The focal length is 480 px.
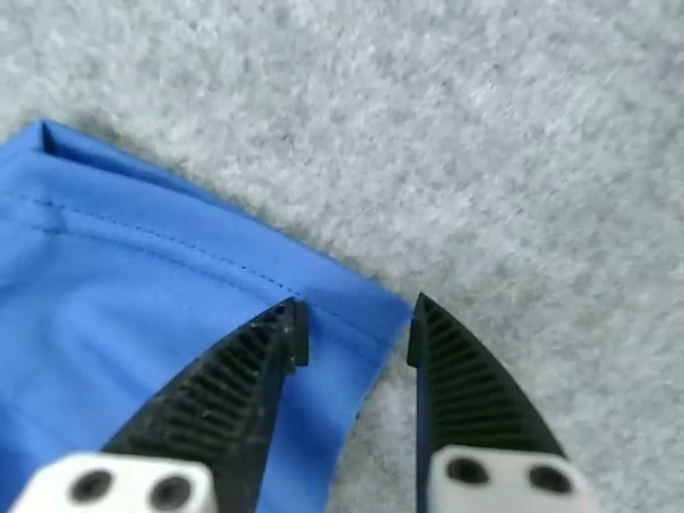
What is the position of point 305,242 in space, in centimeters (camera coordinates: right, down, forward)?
(-0.8, -0.2, 12.9)

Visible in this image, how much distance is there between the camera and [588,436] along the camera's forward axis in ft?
0.508

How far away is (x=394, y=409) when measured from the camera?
149mm

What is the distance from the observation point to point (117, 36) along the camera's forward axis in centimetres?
11.0

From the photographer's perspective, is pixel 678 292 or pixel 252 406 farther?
pixel 678 292

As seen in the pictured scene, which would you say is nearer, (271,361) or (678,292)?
(271,361)

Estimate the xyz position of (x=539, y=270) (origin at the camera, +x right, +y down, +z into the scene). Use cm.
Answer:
(5.6, 0.6, 13.5)

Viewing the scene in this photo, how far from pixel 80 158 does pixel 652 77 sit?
14.0 centimetres

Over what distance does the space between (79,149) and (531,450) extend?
115 mm

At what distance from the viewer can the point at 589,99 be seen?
4.72 inches

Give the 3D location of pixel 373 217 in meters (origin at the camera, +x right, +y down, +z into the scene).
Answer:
(0.010, -0.008, 0.128)

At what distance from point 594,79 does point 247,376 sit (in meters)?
0.107

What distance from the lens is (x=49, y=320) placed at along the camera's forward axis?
0.126m

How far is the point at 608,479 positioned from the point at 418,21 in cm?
15.5

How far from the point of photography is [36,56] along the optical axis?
0.361ft

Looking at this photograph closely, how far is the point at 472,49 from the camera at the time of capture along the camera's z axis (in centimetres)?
11.5

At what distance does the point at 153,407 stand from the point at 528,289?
101 millimetres

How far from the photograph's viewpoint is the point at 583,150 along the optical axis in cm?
12.4

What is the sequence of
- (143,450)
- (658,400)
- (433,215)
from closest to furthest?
(143,450) → (433,215) → (658,400)

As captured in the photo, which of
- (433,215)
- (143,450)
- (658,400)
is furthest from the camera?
(658,400)

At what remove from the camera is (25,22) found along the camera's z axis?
0.108 metres

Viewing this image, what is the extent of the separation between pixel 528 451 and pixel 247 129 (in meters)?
0.091

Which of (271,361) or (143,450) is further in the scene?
(271,361)
